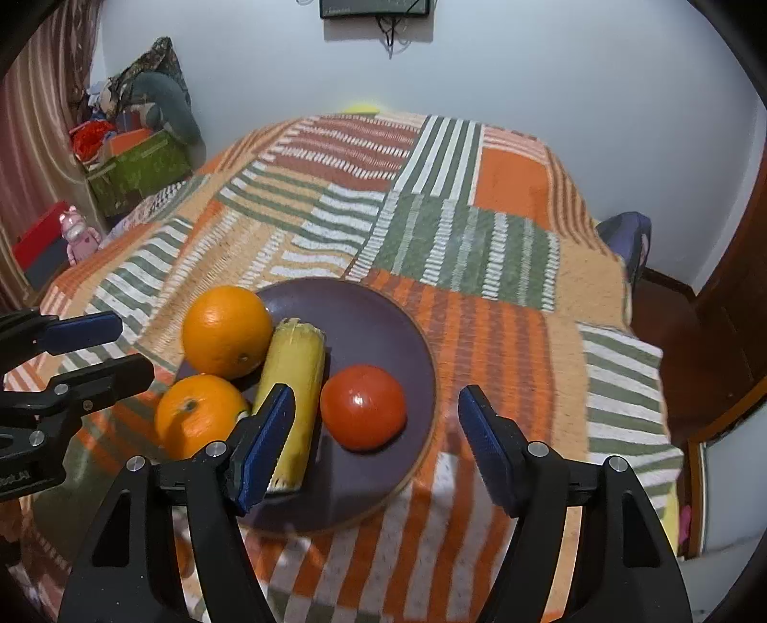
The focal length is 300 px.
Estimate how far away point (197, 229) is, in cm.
27.3
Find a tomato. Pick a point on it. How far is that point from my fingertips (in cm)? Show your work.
Where the fingertips would meet: at (377, 399), depth ≈ 12.9 cm
Tomato: at (363, 408), depth ≈ 14.8 cm
Forward = object depth − fingertip depth = 14.8 − 12.9 = 1.9 cm
Right of the fingertips ≈ -0.7 cm
Down from the fingertips ≈ 1.0 cm
Straight-line distance = √(forward² + right² + down²) = √(1.9² + (-0.7)² + 1.0²) = 2.3 cm
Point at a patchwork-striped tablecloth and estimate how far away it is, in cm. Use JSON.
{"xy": [480, 240], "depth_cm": 30.7}
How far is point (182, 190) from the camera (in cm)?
39.8
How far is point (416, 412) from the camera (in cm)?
16.5
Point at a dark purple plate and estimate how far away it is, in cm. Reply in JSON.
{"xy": [384, 307], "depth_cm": 21.6}
